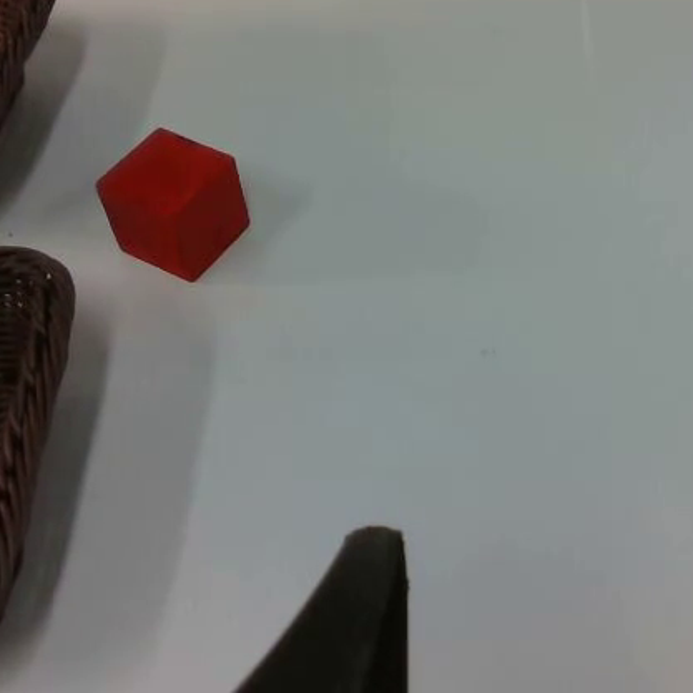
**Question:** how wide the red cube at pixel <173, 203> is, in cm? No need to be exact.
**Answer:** approximately 8 cm

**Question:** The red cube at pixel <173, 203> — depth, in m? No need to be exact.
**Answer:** approximately 0.49 m

